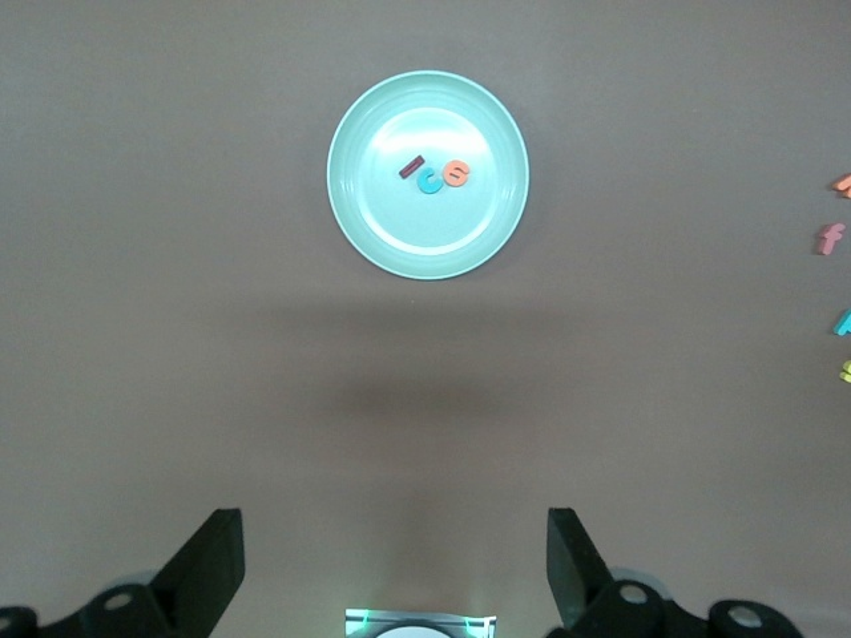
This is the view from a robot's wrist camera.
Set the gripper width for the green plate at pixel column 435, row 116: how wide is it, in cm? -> roughly 19.5 centimeters
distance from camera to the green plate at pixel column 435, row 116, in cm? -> roughly 50.3 centimeters
